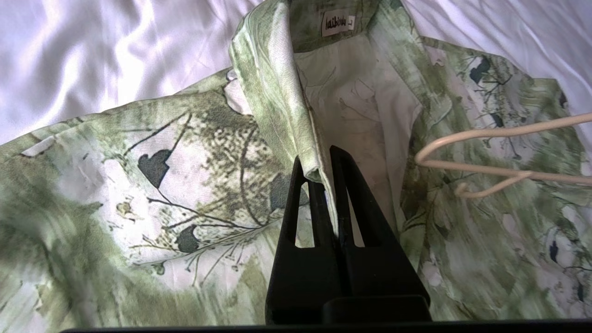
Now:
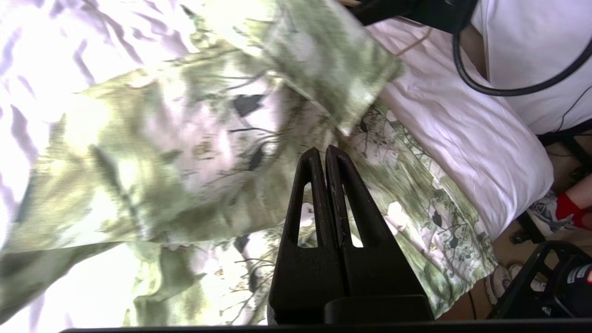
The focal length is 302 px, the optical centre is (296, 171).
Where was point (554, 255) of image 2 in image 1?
out of view
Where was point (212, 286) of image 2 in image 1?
out of view
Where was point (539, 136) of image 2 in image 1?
out of view
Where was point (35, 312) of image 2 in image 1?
out of view
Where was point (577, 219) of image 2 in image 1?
out of view
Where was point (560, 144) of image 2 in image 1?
out of view
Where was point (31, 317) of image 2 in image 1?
out of view
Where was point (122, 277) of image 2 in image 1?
out of view
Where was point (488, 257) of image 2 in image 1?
out of view
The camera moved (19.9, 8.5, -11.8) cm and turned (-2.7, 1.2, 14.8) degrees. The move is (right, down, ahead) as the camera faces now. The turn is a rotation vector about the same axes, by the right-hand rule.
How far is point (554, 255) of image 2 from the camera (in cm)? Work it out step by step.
In image 1: out of view, so can't triangulate
Depth by eye ~ 44.8 cm
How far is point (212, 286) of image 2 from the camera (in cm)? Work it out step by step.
In image 1: out of view, so can't triangulate
Depth by eye ~ 33.1 cm
